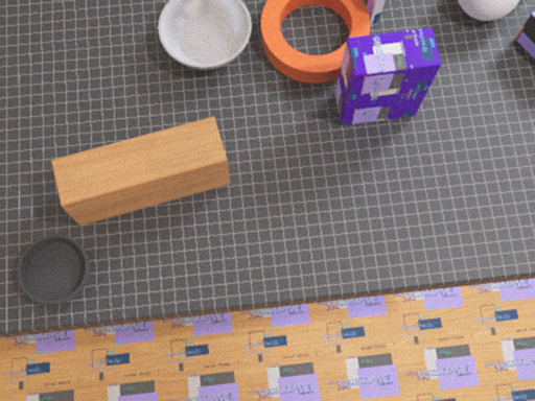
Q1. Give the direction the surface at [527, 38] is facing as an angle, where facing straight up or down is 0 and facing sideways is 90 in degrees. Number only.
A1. 90

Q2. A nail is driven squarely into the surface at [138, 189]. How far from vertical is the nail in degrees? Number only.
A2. 89

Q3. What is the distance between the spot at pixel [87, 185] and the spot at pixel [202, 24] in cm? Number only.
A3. 22.7

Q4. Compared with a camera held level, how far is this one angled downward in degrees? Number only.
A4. 73

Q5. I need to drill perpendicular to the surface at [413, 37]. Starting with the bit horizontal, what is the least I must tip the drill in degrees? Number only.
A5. 90

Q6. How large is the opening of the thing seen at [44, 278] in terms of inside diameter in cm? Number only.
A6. 6.0

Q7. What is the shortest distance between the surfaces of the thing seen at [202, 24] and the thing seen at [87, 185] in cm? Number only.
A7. 6.9

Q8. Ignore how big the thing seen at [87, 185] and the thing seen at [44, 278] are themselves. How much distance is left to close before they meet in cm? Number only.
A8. 1.7

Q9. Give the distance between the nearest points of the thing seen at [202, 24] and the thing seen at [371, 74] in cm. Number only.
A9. 9.9

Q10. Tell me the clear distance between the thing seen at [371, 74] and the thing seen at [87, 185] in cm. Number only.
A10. 12.5

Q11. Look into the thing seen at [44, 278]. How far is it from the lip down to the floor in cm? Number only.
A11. 1.4

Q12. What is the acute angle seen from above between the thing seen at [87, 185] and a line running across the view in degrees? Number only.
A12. 17

